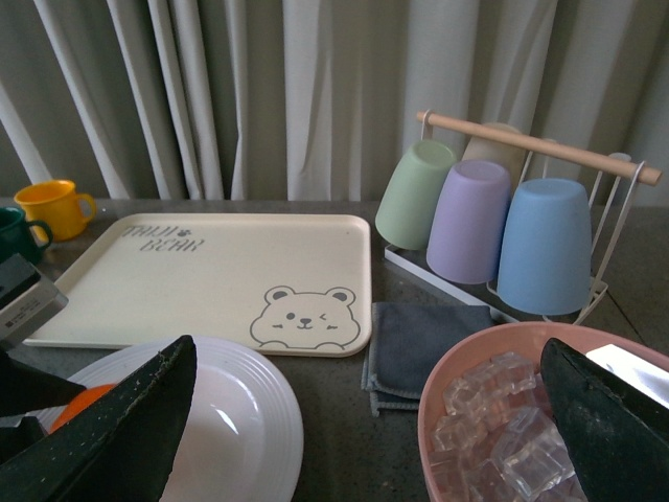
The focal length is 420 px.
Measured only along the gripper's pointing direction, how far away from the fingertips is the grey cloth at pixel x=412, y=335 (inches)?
Roughly 9.3 in
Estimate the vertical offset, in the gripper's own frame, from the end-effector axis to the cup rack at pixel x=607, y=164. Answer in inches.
Down: 1.6 in
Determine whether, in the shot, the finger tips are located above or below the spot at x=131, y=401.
Above
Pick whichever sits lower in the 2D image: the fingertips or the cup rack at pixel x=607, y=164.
The fingertips
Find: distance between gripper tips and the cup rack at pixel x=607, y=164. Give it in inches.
Roughly 14.2 in
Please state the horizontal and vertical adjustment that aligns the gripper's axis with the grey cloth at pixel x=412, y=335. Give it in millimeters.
Right: 67 mm, then down: 200 mm
